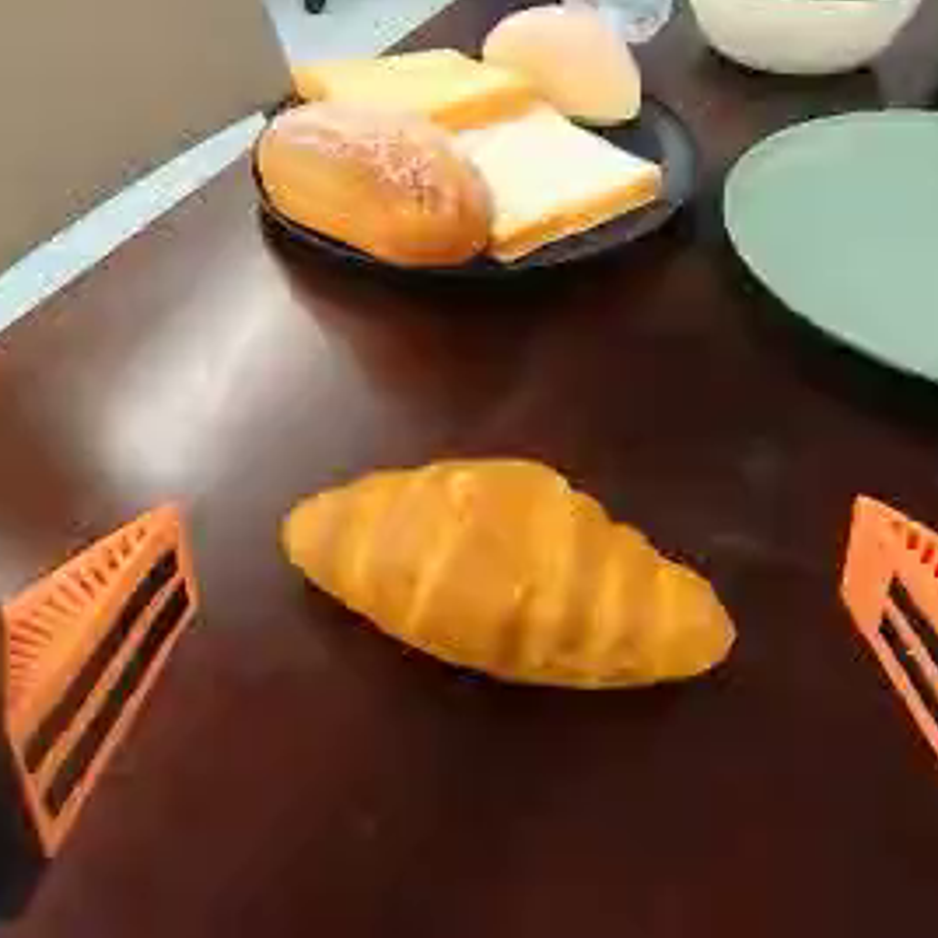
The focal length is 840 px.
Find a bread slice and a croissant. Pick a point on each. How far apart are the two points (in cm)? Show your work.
Bread slice: at (561, 183), depth: about 44.8 cm
Croissant: at (481, 561), depth: about 24.3 cm
Difference across the image: about 15.5 cm
Depth difference = 44.8 - 24.3 = 20.5 cm
Total distance = sqrt(difference across the image^2 + depth difference^2) = sqrt(15.5^2 + 20.5^2) = 25.7 cm
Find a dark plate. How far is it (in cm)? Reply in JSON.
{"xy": [652, 134], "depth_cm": 51.6}
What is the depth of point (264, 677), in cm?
26.1
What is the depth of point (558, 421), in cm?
34.7
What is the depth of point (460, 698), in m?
0.255
